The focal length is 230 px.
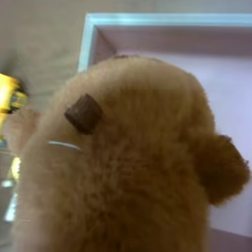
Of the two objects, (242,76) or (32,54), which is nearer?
(242,76)

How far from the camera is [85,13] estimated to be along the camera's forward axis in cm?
29.8

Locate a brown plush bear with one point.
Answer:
[117, 161]

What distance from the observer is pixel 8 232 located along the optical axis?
320 millimetres

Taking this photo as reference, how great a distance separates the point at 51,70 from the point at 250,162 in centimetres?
26.9

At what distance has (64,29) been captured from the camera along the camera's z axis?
0.305 meters

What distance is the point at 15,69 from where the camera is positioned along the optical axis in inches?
12.61

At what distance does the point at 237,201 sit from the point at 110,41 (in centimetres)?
22.0

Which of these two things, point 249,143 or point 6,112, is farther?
point 6,112

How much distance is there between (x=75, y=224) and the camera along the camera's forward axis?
65 millimetres

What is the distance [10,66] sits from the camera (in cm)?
32.2

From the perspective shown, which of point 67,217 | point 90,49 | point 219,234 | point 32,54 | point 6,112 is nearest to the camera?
point 67,217

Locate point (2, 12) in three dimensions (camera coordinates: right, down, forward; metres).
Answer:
(-0.187, -0.173, 0.327)

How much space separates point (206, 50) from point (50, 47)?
202mm

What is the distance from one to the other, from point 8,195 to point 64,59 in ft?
0.699

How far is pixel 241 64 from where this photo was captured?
254mm

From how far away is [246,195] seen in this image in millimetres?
253

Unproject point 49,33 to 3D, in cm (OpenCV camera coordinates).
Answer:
(-10.7, -13.0, 30.9)
